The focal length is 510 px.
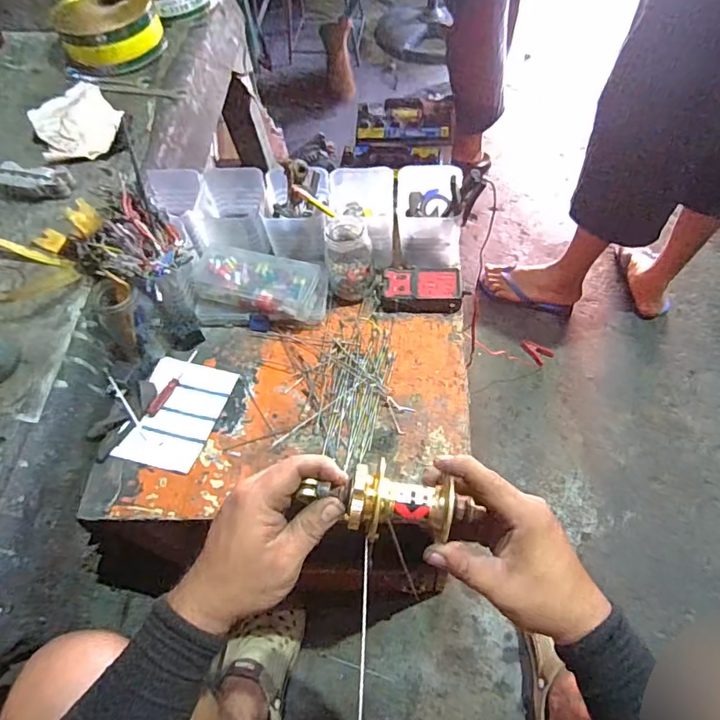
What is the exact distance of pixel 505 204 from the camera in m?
1.49

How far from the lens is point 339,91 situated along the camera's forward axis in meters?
1.77

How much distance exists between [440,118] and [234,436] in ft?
3.76

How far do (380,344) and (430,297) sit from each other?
0.09m

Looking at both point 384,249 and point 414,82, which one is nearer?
point 384,249

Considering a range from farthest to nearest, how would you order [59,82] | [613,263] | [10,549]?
[613,263] → [59,82] → [10,549]

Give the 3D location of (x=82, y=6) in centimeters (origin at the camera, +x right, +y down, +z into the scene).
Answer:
(-47.6, -61.0, 98.6)

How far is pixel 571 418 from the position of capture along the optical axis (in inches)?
42.98

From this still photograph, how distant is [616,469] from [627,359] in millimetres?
292

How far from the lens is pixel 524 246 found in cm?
140.9

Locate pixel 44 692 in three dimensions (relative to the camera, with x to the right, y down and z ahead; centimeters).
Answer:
(-25.9, 27.6, 42.8)

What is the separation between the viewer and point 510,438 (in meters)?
1.09

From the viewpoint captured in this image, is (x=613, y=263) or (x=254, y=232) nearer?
(x=254, y=232)

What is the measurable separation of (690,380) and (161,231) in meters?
1.16

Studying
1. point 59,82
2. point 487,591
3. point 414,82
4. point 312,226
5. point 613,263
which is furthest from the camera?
point 414,82

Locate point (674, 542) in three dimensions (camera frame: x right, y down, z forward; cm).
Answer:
(62.1, 35.9, 94.0)

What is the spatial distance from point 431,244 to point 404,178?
113 millimetres

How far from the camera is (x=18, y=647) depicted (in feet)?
1.64

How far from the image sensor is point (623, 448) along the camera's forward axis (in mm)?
1093

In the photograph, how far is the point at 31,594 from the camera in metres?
0.51

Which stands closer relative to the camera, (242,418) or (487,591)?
(487,591)

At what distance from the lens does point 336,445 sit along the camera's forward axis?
59.9 centimetres

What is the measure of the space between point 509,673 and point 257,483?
28.90 inches
